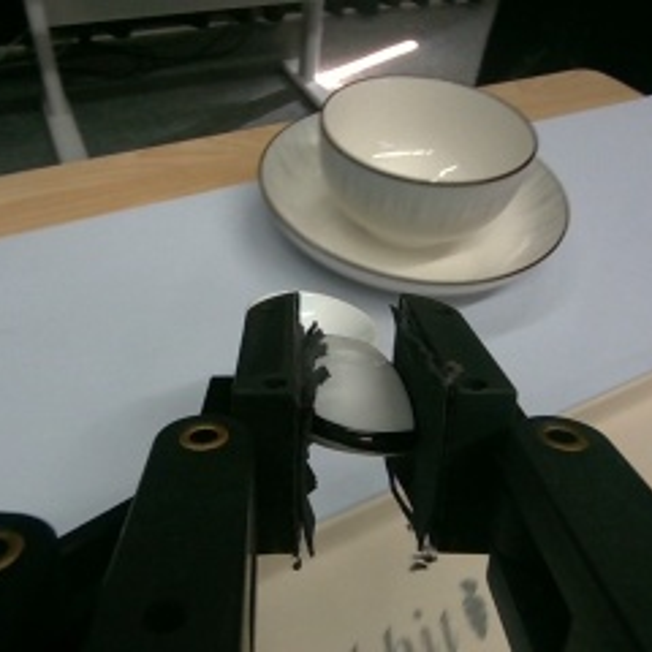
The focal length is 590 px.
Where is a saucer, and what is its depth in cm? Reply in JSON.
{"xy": [384, 264], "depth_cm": 31.7}
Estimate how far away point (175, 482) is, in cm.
6.5
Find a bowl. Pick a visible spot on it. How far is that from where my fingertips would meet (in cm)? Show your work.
Where the fingertips would meet: at (343, 365), depth ≈ 11.4 cm
Bowl: at (427, 142), depth ≈ 35.7 cm
Forward = object depth - fingertip depth = 35.7 - 11.4 = 24.3 cm
Right of the fingertips ≈ 7.2 cm
Down from the fingertips ≈ -11.9 cm
Distance = sqrt(forward^2 + right^2 + down^2) = sqrt(24.3^2 + 7.2^2 + (-11.9)^2) = 28.0 cm
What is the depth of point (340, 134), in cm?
33.6
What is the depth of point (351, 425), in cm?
9.1
